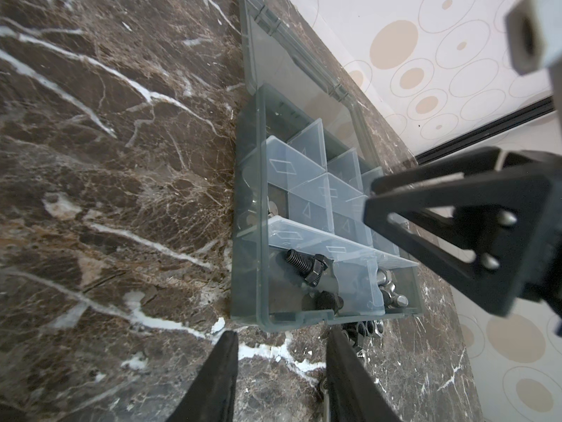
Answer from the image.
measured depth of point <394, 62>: 59 centimetres
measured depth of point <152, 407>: 14 centimetres
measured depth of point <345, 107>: 48 centimetres
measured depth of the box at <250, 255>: 17 centimetres
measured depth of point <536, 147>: 66 centimetres
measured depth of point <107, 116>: 16 centimetres
